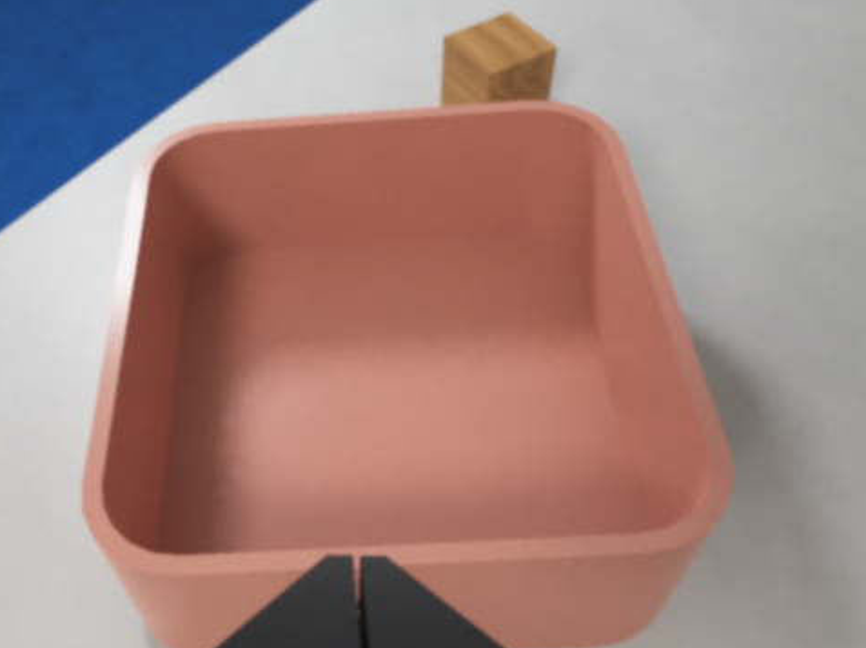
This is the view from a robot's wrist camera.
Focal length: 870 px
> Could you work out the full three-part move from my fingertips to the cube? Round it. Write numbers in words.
nine centimetres to the right, thirteen centimetres up, forty-two centimetres forward
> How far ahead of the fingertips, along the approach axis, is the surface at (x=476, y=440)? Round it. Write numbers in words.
twenty-seven centimetres
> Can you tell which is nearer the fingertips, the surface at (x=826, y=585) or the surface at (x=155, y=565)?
the surface at (x=155, y=565)
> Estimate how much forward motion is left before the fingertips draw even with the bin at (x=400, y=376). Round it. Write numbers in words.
thirty centimetres
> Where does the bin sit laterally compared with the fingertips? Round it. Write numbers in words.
three centimetres to the right
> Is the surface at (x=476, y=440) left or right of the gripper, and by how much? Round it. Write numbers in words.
six centimetres to the right
